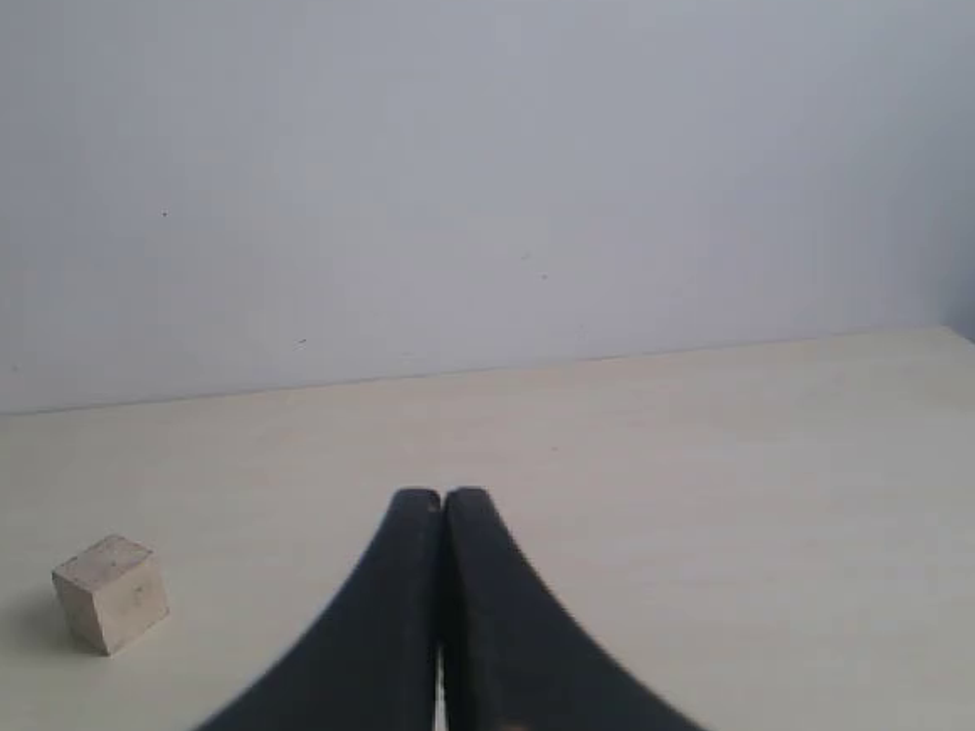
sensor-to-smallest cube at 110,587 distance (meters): 0.421
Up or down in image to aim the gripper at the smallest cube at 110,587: down
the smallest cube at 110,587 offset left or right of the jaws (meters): left by 0.162
